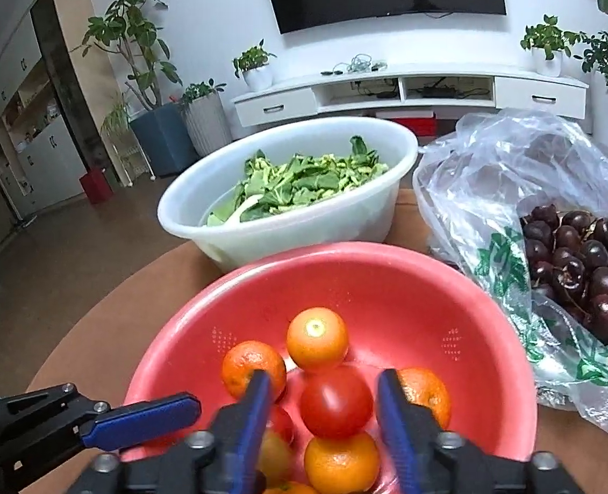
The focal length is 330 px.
Operator: Looking at this photo, is the point at x=86, y=161 or the point at x=395, y=223 farther from where the picture was taken?
Robot: point at x=86, y=161
Operator: distance from the point at x=86, y=161 to the point at x=479, y=30, in millimetres? Number only.
Robot: 3343
Operator: Find which of the point at x=360, y=201 and the point at x=479, y=30 lies farther from the camera.
Robot: point at x=479, y=30
